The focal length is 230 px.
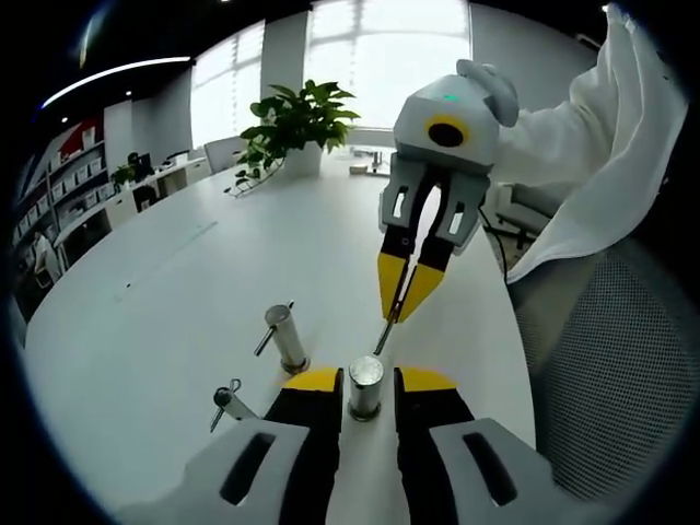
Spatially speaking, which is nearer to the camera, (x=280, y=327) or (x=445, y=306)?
(x=280, y=327)

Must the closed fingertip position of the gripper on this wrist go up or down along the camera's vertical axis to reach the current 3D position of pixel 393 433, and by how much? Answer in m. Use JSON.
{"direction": "down", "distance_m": 0.066}

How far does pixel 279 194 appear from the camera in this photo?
0.593m

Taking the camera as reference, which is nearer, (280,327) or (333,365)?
(280,327)

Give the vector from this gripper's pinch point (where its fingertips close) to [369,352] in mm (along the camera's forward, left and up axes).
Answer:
(88, -1, -21)

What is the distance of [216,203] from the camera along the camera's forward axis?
0.555 meters

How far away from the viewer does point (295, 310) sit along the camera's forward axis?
0.245 m

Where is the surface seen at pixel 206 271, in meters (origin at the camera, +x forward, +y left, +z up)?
(0.292, 0.240, -0.008)

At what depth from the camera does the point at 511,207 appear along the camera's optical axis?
1.483m

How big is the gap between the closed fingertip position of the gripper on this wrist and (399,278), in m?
0.073

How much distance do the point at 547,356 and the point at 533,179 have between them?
0.682 feet

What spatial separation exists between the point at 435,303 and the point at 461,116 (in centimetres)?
20.3

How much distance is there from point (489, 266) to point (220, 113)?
12.692 feet

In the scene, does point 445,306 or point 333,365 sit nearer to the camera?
point 333,365

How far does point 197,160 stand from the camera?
87.87 inches

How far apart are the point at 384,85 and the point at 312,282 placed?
2.394 meters

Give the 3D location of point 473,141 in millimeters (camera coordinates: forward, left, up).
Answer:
(119, -68, 79)

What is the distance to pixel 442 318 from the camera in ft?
0.785

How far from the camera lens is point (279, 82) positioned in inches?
76.39

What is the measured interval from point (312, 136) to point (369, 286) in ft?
1.934

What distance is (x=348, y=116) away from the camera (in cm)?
64.5

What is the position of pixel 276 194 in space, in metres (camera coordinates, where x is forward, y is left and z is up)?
(0.592, 0.247, 0.203)

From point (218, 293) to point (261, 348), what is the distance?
0.569 feet

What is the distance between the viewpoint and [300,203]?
1.709 ft

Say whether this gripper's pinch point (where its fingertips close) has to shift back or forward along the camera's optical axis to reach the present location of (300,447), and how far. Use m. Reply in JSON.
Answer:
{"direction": "back", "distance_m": 0.068}

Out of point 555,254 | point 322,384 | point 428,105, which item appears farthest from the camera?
point 555,254

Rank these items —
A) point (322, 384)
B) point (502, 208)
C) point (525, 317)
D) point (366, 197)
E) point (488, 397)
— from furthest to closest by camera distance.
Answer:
point (502, 208)
point (366, 197)
point (525, 317)
point (488, 397)
point (322, 384)
